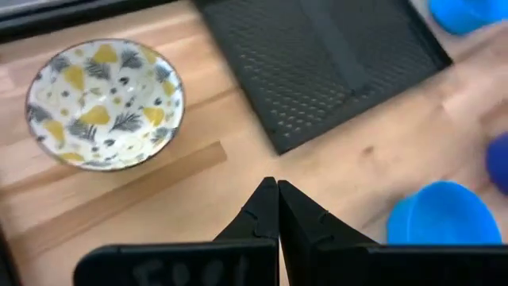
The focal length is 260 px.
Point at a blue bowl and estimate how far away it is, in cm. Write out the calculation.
Pixel: (443, 215)
Edge pixels: (391, 212), (490, 212)
Span in the image = 490 − 391 = 99 px
Actual span ≈ 10.6 cm
Distance = focal length × actual span / span in the image = 260 × 10.6 / 99 = 27.8 cm
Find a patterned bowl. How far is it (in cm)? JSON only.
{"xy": [105, 98], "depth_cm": 25.3}
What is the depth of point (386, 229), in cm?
29.6
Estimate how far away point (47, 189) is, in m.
0.235
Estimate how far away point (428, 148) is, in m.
0.339
